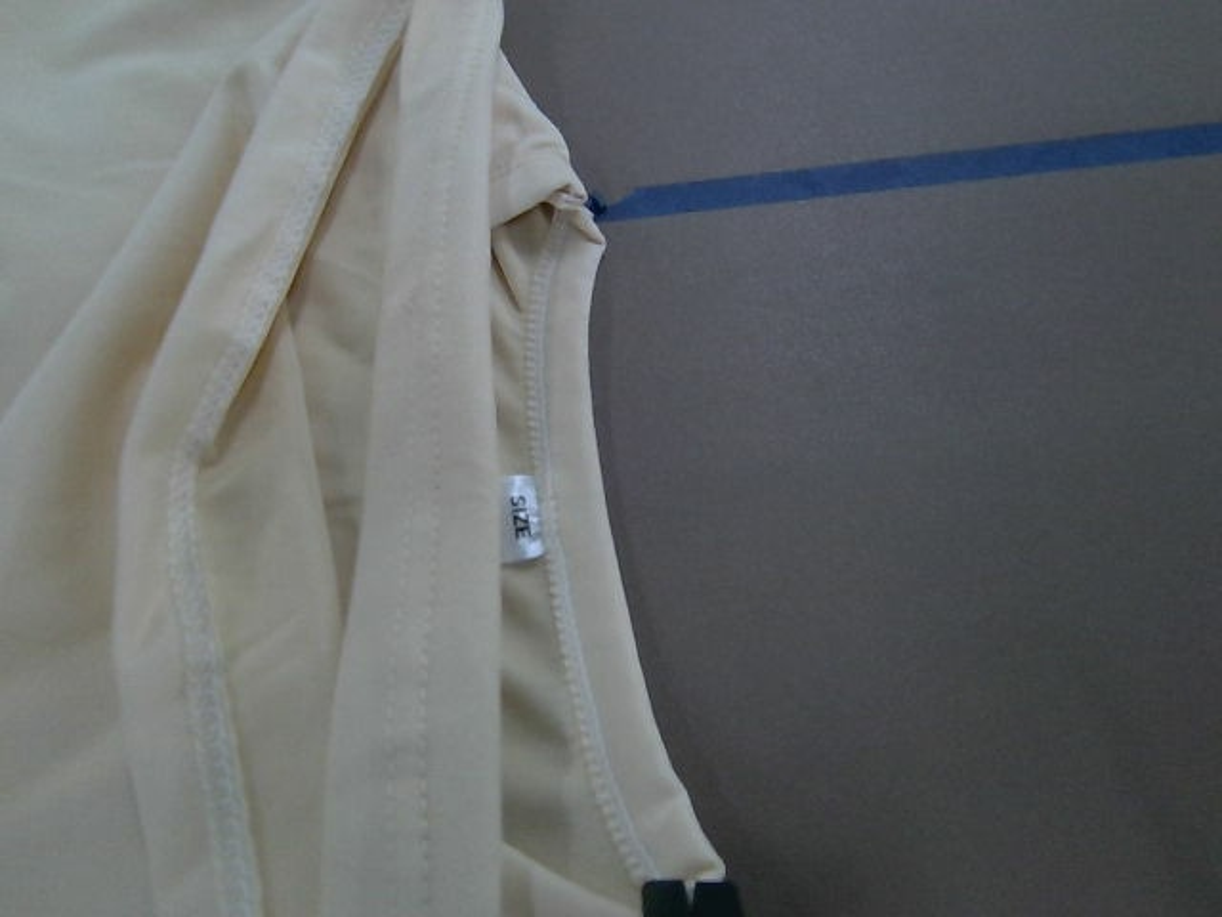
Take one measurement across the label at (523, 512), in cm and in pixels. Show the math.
Physical size ~ 1.9 cm
Edge pixels: (523, 476), (523, 560)
Size in the image = 560 - 476 = 84 px
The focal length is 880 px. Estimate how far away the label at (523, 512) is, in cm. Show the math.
Distance from the camera = focal length * physical size / size in the image = 880 * 1.9 / 84 = 19.9 cm
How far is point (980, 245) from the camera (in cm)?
22.4
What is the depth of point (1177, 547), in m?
0.190
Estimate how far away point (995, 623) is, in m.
0.187
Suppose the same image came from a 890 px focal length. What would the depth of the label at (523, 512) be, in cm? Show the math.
Distance from the camera = focal length * physical size / size in the image = 890 * 1.9 / 84 = 20.1 cm
